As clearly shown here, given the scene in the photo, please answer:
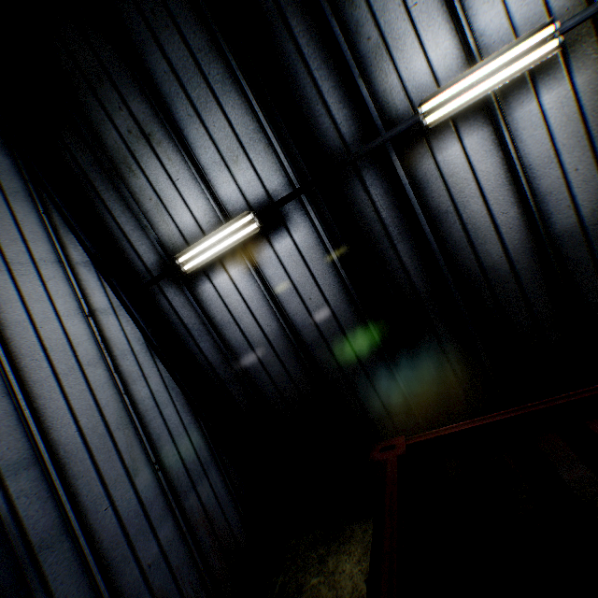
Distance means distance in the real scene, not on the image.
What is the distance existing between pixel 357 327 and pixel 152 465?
4133 millimetres

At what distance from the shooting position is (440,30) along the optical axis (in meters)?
4.08

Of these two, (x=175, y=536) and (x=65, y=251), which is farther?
(x=65, y=251)

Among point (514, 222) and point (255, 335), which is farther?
point (255, 335)

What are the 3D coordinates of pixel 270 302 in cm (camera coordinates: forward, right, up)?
(561, -54, -6)

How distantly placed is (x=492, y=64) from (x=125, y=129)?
5.66 meters

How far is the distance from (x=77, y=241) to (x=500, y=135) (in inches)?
280

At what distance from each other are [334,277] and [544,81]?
12.9 feet

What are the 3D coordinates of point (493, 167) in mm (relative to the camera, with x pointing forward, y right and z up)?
(4441, 2894, 1950)

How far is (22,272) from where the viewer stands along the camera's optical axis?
436 cm

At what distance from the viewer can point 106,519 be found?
3.95 m

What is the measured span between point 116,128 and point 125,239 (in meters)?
1.95

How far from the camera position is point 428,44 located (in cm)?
415

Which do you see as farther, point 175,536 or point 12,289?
point 175,536

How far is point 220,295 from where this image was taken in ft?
19.3

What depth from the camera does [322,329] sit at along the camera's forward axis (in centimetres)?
570

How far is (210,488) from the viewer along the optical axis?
18.4 ft

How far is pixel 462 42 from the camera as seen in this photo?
408 cm

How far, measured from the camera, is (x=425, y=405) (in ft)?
19.0

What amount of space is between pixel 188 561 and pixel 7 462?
302cm

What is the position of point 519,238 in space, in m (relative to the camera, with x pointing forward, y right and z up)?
(4.66, 3.43, 0.94)
